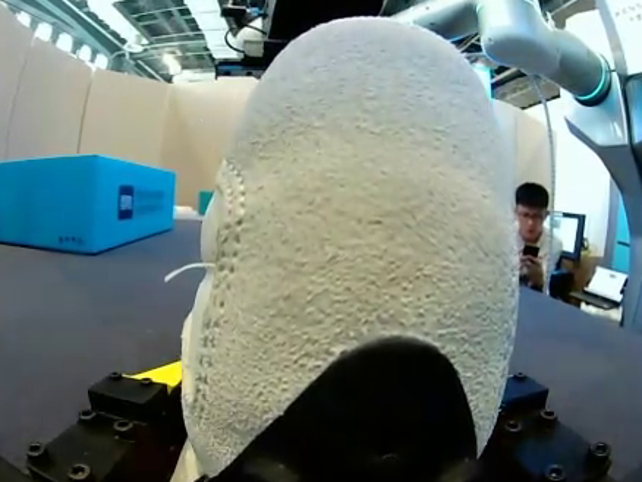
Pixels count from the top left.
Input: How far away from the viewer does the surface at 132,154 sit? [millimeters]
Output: 2265 millimeters
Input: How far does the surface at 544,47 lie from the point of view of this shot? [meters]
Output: 0.326 meters
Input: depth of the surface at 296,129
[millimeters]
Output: 65 millimeters
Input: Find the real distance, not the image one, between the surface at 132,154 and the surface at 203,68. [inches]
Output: 149.4 inches
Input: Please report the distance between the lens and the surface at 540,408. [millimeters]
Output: 72 millimeters
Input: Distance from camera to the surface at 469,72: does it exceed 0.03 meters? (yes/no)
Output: Yes
